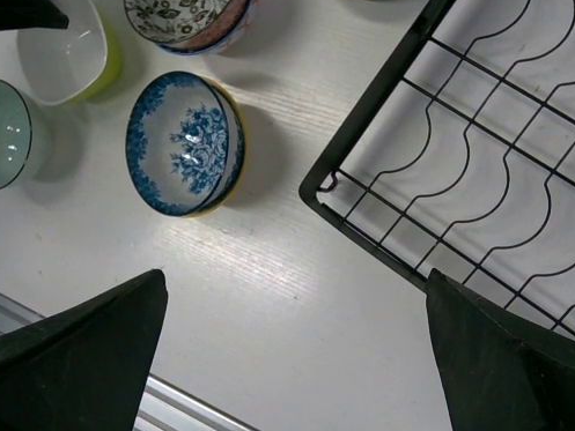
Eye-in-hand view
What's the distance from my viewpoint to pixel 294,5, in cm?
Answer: Approx. 41.7 centimetres
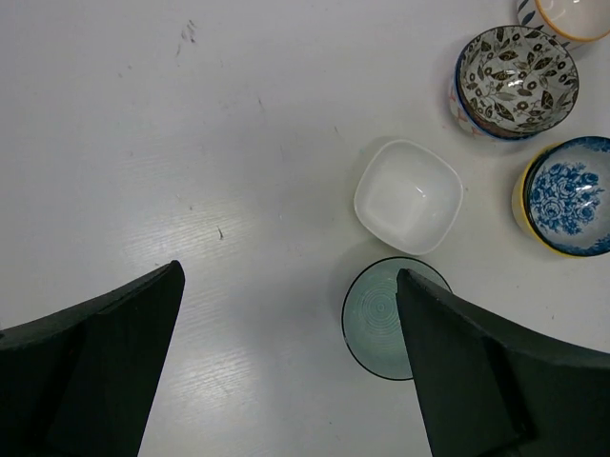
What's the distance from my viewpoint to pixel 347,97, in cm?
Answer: Approx. 41.0 centimetres
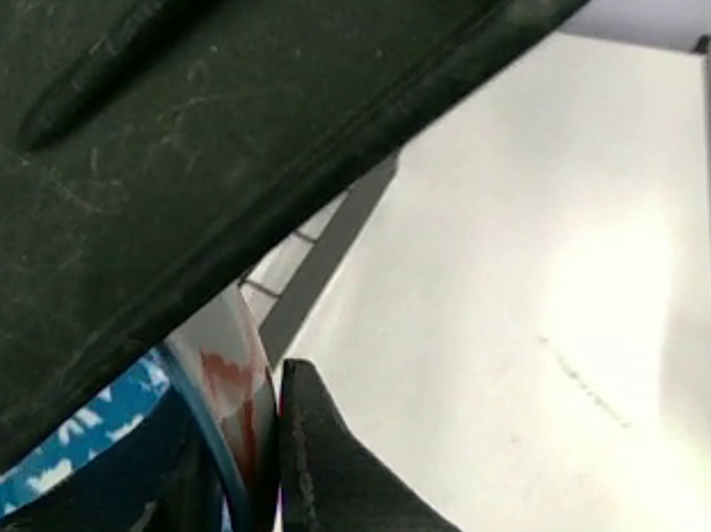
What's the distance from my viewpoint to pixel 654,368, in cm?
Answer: Approx. 42.5 centimetres
